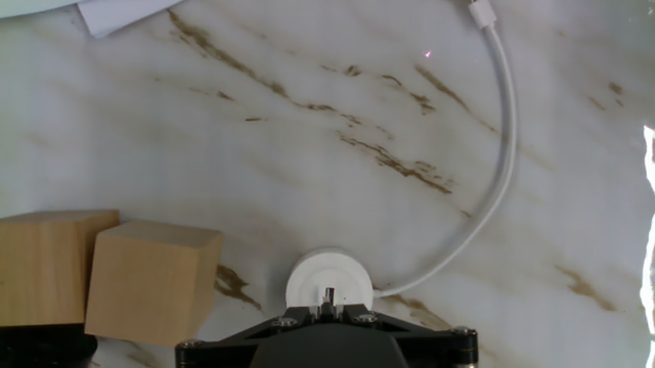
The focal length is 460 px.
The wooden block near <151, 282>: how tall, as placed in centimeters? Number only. 6
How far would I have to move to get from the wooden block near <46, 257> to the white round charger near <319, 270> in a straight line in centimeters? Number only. 15
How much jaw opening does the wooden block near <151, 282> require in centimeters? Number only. 7
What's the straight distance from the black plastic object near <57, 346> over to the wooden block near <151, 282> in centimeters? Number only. 8
